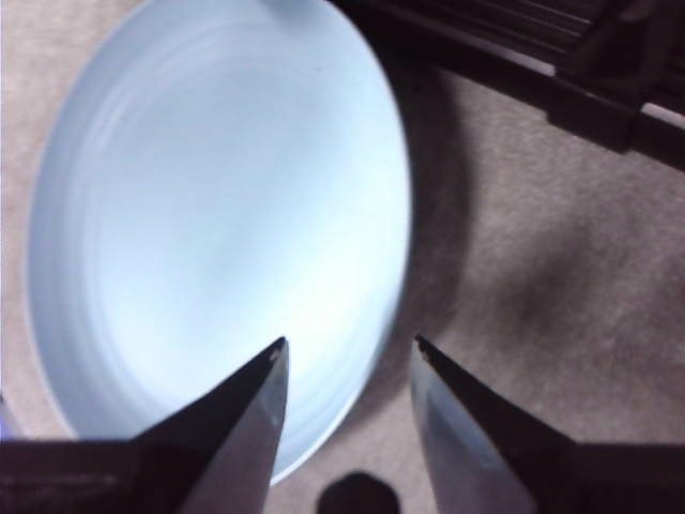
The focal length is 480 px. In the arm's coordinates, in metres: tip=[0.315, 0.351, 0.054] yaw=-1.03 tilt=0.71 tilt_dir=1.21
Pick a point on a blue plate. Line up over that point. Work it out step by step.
Blue plate: pixel (215, 214)
Spot straight below the gripper: (377, 347)
Error right in the image ~ -0.081 m
Error up in the image ~ 0.053 m
Image right, in the arm's axes = (cos(yaw), sin(yaw)) = (cos(-1.03), sin(-1.03)) = (0.515, -0.857)
Image up, in the arm's axes = (-sin(yaw), cos(yaw)) = (0.857, 0.515)
Move = error right * image right + error up * image up = -0.081 * (0.515, -0.857) + 0.053 * (0.857, 0.515) = (0.004, 0.097) m
Goal = tip + move = (0.315, 0.351) + (0.004, 0.097) = (0.319, 0.448) m
Distance to move = sqrt(0.004**2 + 0.097**2) = 0.097 m
Lined up already (within 0.02 m)? 0.097 >= 0.02, so no
